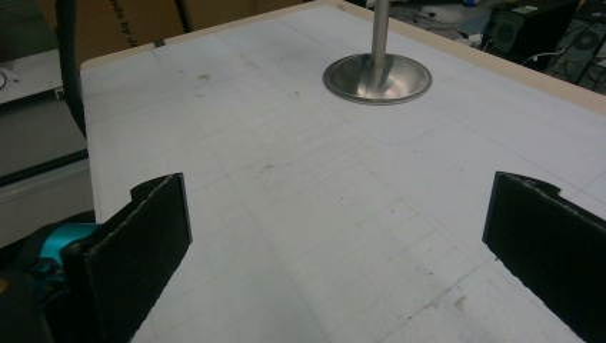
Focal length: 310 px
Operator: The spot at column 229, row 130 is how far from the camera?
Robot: Estimated at 36.5 centimeters.
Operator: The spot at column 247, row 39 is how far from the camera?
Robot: Estimated at 56.8 centimeters.
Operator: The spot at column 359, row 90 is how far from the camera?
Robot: Estimated at 39.7 centimeters.
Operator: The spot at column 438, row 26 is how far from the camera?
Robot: Estimated at 212.2 centimeters.
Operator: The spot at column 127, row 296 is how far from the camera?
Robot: Estimated at 6.4 centimeters.
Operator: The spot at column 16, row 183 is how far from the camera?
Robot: Estimated at 134.8 centimeters.
